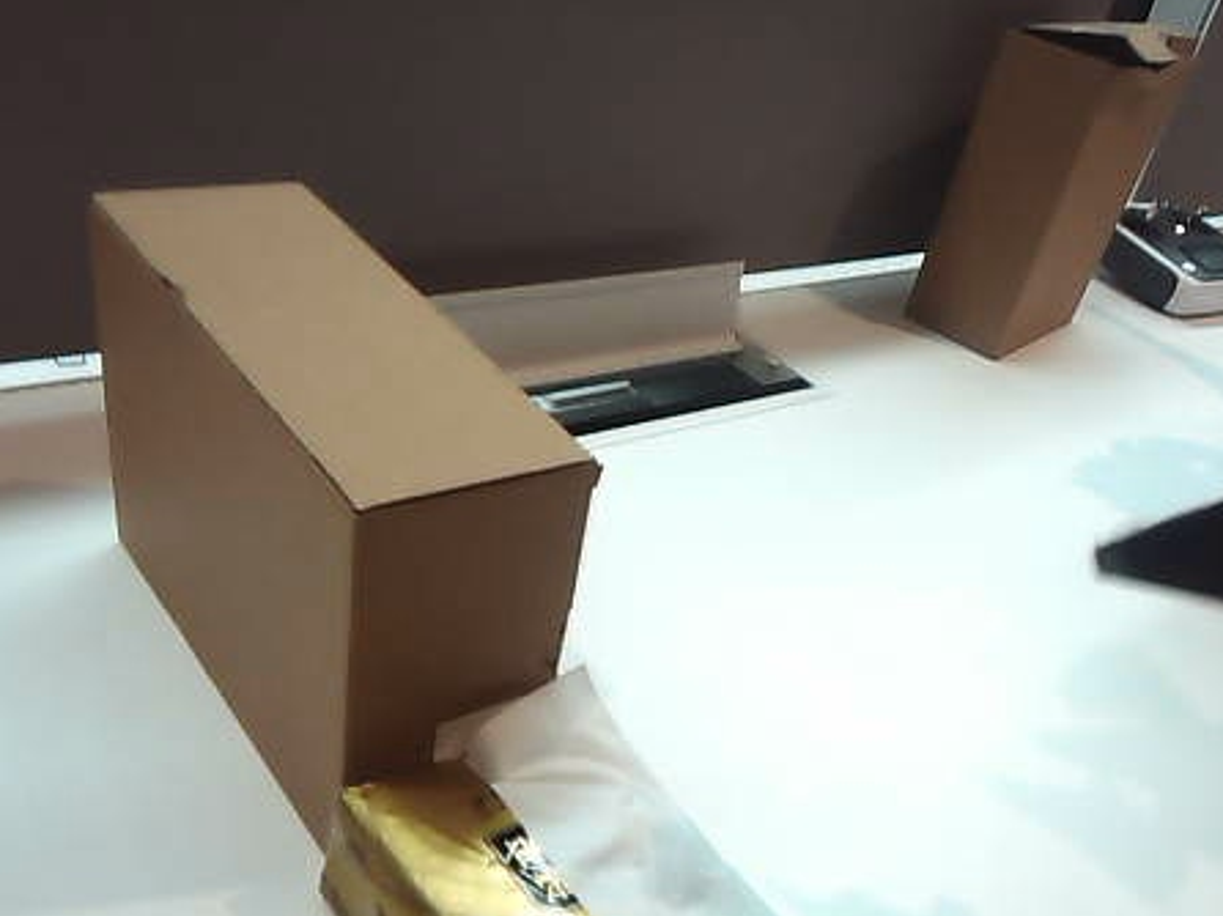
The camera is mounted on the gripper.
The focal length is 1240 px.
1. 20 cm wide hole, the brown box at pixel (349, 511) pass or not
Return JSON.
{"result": false}
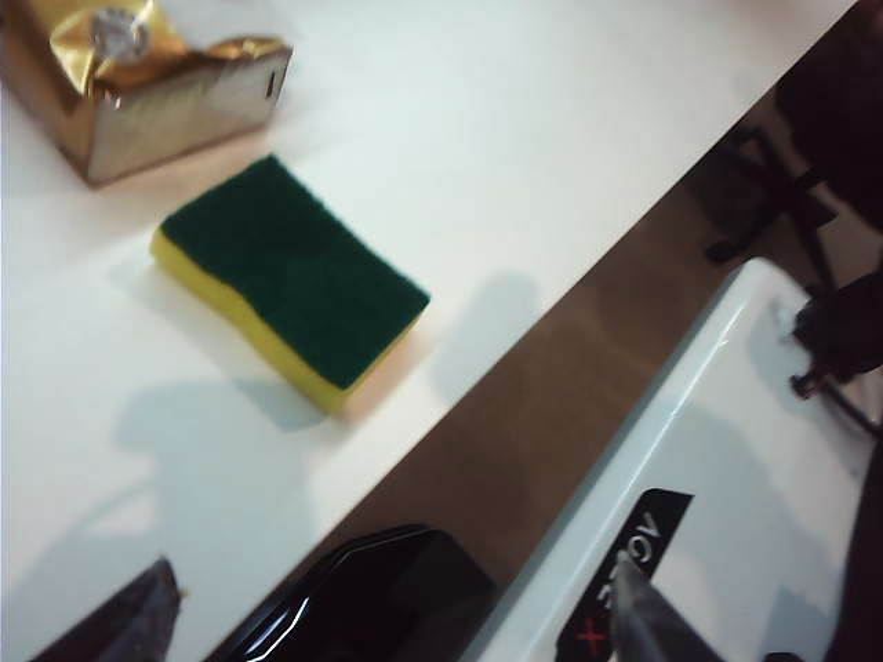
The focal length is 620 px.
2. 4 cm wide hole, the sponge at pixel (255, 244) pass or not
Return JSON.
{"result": false}
